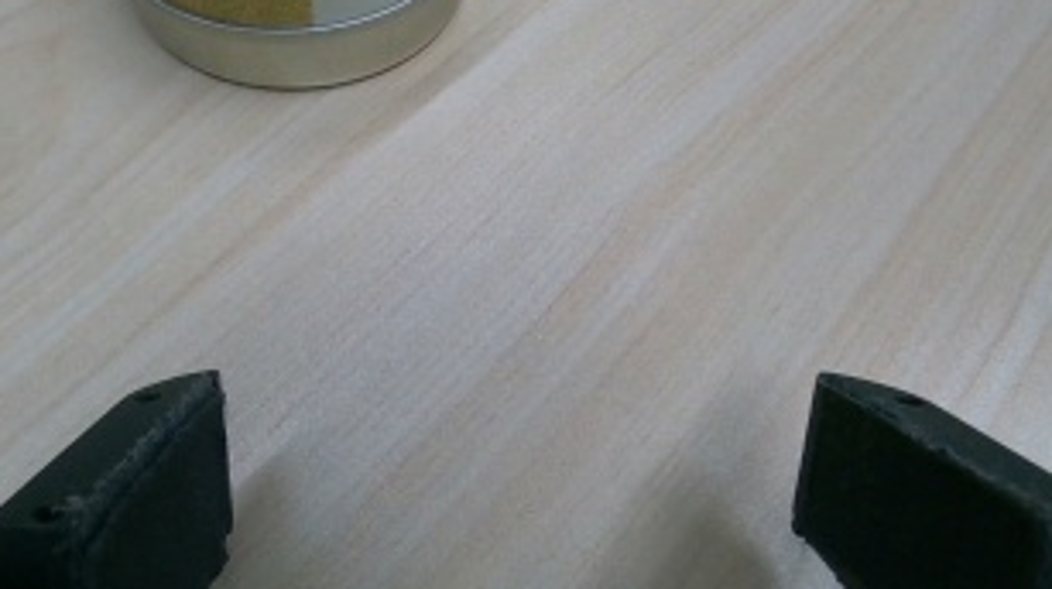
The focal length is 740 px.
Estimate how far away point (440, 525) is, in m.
0.108
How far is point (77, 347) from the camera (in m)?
0.118
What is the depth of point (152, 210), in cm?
12.9
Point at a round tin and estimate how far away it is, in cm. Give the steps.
Location: (289, 22)
Edge pixels: (145, 22), (447, 22)
Size in pixels = 447 - 145 = 302 px
Physical size ≈ 5.6 cm
Depth = focal length · physical size / size in pixels = 740 · 5.6 / 302 = 13.7 cm
